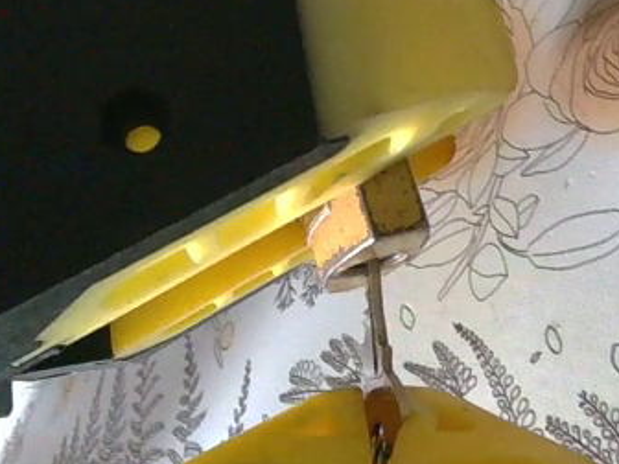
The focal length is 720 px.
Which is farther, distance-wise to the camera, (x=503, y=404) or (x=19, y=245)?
(x=503, y=404)

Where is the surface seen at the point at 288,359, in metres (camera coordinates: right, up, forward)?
(-0.004, -0.029, 0.167)

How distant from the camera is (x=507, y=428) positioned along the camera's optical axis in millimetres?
79

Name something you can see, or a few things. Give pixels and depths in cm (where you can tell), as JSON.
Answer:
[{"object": "brass padlock", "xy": [391, 216], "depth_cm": 8.3}, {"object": "slim key", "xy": [376, 341]}]

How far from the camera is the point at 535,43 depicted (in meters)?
0.13

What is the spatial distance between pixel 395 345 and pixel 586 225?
45 millimetres

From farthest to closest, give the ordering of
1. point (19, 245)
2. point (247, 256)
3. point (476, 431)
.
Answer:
point (247, 256), point (476, 431), point (19, 245)

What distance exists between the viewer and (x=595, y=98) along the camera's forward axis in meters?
0.11

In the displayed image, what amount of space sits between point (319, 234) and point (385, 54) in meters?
0.03

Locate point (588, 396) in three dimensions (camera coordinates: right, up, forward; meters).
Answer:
(0.039, -0.023, 0.100)

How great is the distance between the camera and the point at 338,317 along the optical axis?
0.16 meters

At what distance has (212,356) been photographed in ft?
0.65

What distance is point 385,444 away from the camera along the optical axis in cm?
7.8

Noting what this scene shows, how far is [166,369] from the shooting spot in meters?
0.22

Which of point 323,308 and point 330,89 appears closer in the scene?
point 330,89

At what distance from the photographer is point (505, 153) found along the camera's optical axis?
127mm

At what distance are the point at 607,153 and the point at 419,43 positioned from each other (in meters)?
0.05
